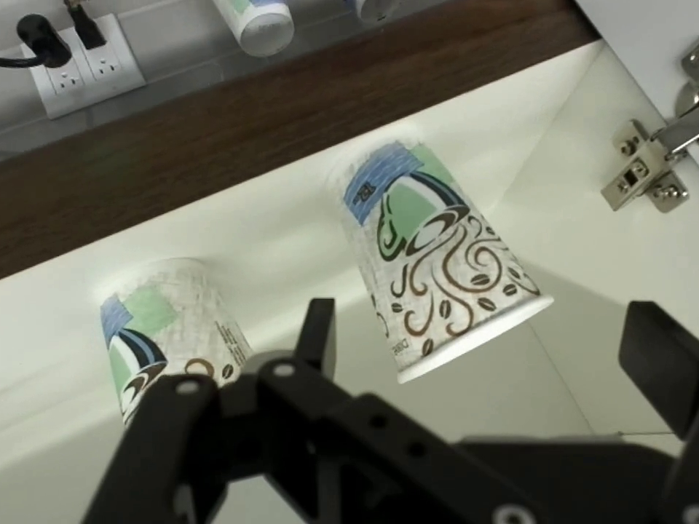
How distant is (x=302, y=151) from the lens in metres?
0.260

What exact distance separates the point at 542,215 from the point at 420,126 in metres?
0.195

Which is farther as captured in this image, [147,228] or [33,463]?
[33,463]

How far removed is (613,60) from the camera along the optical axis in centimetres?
29.4

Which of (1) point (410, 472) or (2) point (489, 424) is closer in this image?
(1) point (410, 472)

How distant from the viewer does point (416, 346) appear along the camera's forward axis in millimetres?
242

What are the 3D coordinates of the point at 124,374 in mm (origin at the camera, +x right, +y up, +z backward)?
(-111, -56, -270)

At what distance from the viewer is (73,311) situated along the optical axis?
29.6 centimetres

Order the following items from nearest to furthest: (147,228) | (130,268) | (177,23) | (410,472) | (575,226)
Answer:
(410,472) → (147,228) → (130,268) → (575,226) → (177,23)

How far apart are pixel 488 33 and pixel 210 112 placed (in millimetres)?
154

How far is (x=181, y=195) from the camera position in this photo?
0.824 feet

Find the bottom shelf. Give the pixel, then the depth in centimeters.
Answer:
(271, 225), 30.8 centimeters

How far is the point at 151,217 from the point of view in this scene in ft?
0.812

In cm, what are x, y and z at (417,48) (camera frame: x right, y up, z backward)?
(3.6, 11.4, -28.3)

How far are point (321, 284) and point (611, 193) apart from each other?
24.5cm

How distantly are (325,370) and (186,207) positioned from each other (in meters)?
0.149

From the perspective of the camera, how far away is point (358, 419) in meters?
0.092

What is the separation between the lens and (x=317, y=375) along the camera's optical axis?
0.114 metres
